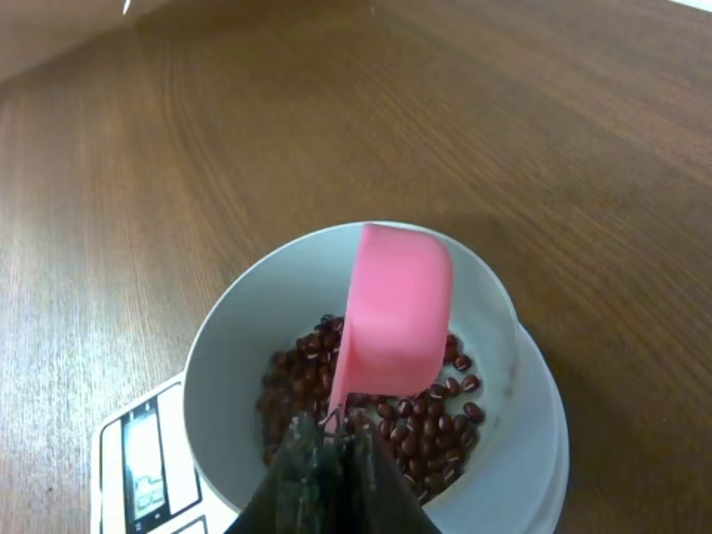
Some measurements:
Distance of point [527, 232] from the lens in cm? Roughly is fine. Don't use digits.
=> twenty-nine centimetres
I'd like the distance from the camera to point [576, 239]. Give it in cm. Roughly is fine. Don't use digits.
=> twenty-eight centimetres
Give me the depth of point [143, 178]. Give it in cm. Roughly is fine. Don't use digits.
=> forty-four centimetres
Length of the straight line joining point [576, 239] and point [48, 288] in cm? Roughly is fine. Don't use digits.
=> thirty-nine centimetres
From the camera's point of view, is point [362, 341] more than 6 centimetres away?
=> yep
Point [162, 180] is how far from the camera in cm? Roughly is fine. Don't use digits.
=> forty-three centimetres
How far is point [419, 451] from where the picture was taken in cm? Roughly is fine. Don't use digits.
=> eighteen centimetres
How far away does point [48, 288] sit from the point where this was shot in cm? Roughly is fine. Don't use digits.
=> thirty-eight centimetres
